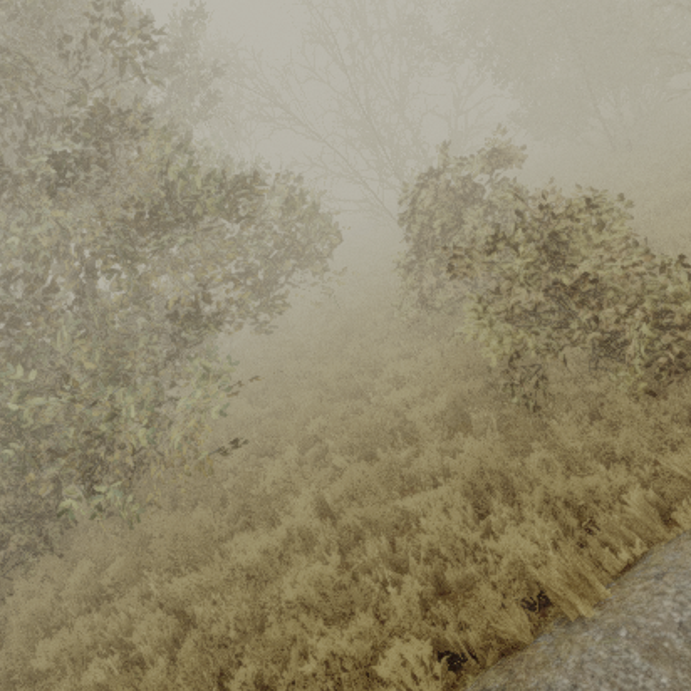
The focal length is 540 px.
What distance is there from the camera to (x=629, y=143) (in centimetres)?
1725

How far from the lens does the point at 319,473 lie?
769 centimetres

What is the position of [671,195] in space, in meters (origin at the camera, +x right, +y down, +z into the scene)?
(6.29, -2.99, 11.39)

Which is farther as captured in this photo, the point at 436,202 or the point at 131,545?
the point at 436,202

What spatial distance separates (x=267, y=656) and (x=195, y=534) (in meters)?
2.60

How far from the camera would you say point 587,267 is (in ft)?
18.2

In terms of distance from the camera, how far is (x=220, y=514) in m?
8.27

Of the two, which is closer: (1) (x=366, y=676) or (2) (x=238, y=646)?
(1) (x=366, y=676)

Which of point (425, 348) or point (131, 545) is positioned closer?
point (131, 545)

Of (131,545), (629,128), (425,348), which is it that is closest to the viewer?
(131,545)

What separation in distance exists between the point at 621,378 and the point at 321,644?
12.8ft

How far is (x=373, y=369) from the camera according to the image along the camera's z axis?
1071 centimetres

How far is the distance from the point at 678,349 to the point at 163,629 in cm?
634

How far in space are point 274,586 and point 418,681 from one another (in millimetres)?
1760

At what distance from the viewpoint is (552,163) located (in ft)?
72.4

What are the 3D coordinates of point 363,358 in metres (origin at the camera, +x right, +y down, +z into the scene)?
(0.27, 0.22, 10.60)

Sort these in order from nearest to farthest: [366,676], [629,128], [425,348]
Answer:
[366,676] → [425,348] → [629,128]

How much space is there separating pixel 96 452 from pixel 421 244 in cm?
668

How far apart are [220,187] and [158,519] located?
16.1 ft

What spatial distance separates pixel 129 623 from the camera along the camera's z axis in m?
6.44

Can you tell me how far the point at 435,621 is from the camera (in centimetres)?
476

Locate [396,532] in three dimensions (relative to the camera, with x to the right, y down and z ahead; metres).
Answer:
(0.50, 2.01, 6.04)

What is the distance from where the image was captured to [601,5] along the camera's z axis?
15.0 m
